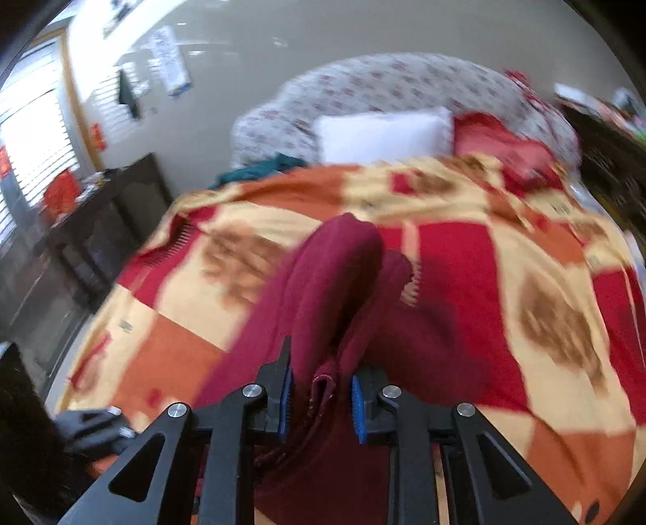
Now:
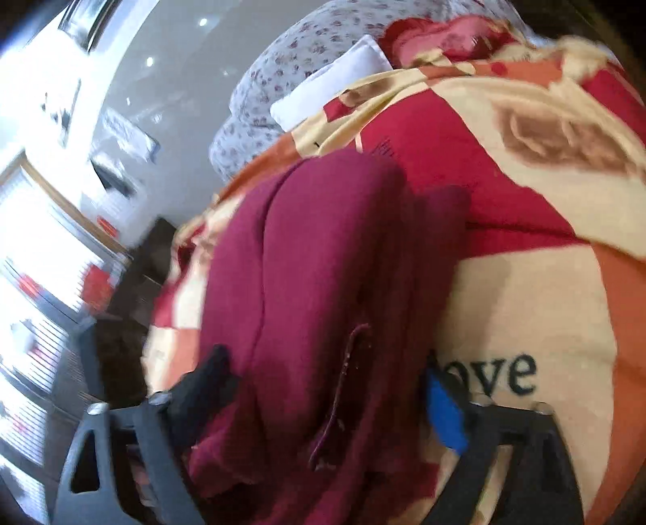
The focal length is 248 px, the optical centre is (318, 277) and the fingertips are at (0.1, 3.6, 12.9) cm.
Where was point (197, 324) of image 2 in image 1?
[195, 329]
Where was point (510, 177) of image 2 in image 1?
[509, 347]
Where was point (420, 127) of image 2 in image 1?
[470, 265]
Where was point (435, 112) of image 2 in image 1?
[485, 256]
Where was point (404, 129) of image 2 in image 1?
[456, 257]
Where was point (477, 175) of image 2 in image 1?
[490, 337]
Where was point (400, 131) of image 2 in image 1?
[452, 257]
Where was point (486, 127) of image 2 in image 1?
[512, 291]
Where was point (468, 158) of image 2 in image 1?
[490, 317]
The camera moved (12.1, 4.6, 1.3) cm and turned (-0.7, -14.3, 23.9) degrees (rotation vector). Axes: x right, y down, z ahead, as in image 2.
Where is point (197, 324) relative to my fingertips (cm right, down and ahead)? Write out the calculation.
Match in image 1: (195, 329)
Lens distortion: noticeable, but triangulation still works here
With the camera's turn undone = (195, 329) rotated by (0.7, 14.3, -23.9) degrees = (291, 352)
Disparity in x = 291 - 197 = 94 px
Pixels from centre = 291 - 318 = -27 px
Depth = (focal length * move right - pixels from centre * move ahead) / disparity = (248 * 12.1 - (-27) * 1.3) / 94 = (3000.8 - (-35.1)) / 94 = 3035.9 / 94 = 32.3 cm
Right of the camera ~ -17.5 cm
Down from the camera ~ 6.8 cm
From the fingertips = (right, down, depth) - fingertips = (-17.5, 6.8, 32.3) - (0.1, 3.6, 12.9) = (-17.6, 3.2, 19.4) cm
Is that point where the fingertips would close? no
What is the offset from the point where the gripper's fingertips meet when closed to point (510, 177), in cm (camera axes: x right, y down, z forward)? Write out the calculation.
Match in image 1: (509, 347)
Lens distortion: too large to triangulate
Depth by eye ~ 13.1 cm
Right of the camera ~ 14.2 cm
Down from the camera ~ -7.4 cm
From the fingertips = (right, down, depth) - fingertips = (14.2, -7.4, 13.1) - (0.1, 3.6, 12.9) = (14.1, -11.0, 0.2) cm
Is that point where the fingertips would close? no
